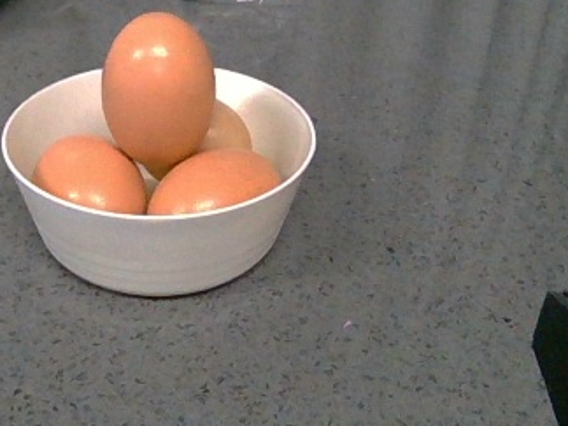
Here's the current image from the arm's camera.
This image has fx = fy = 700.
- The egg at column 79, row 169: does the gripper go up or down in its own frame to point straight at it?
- Down.
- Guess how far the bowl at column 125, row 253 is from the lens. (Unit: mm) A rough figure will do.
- Approx. 237 millimeters.
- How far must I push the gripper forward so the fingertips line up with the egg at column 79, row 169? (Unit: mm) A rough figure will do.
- Approx. 143 millimeters.
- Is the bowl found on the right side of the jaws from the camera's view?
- No.
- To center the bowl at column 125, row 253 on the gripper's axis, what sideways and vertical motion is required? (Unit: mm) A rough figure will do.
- 28 millimeters left, then 78 millimeters down.
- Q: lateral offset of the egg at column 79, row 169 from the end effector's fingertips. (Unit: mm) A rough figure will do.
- 47 millimeters left.
